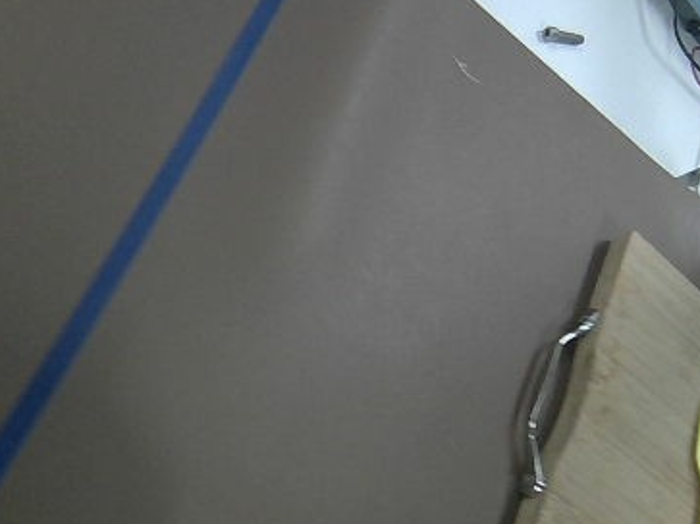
Operator: Looking at this photo, what's the depth of the surface at (182, 338)? Give it in centimetres. Leave out the unit.
Robot: 37.5
Operator: Need depth of the surface at (538, 141) from the camera. Give it in centimetres. Leave out the unit.
Robot: 53.0
Operator: For this image, determine the depth of the surface at (108, 407). Give it in centimetres. Leave out the unit.
Robot: 35.0
Operator: What's the spatial distance between the surface at (201, 207) and the surface at (538, 141)? Give it in centimetres. Leave out the unit.
Robot: 22.4
Operator: Of the surface at (484, 494) and the surface at (51, 482), which has the smaller depth?
Robot: surface at (51, 482)
Operator: From where this photo was taken, how far away is the surface at (201, 207)? Give it in centimetres. Leave out the unit.
Robot: 39.7
Operator: Say the depth of the surface at (220, 426). Give it in centimetres. Leave out the unit.
Robot: 37.4
